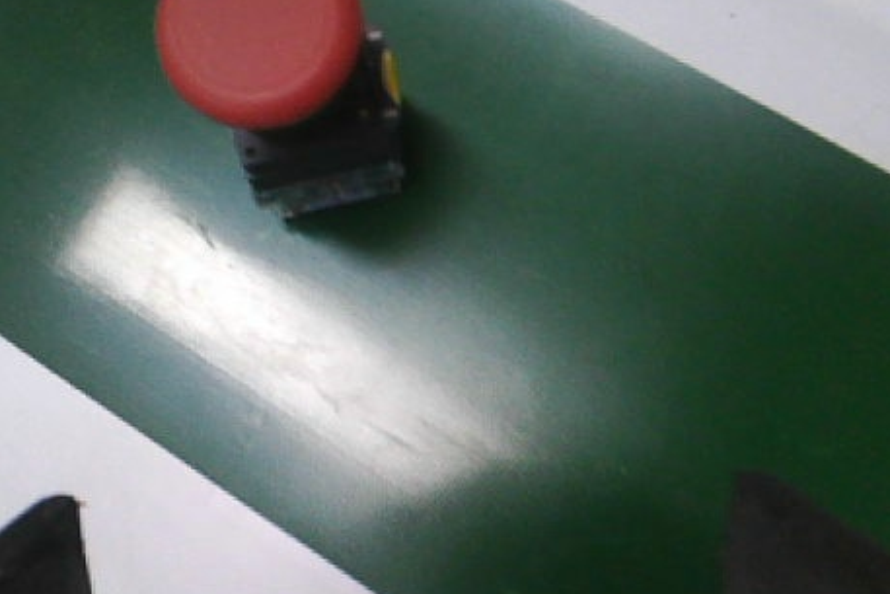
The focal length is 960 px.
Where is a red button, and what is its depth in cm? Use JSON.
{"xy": [258, 12], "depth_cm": 16.7}
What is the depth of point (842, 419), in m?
0.219
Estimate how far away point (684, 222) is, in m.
0.230
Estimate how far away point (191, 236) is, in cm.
24.4
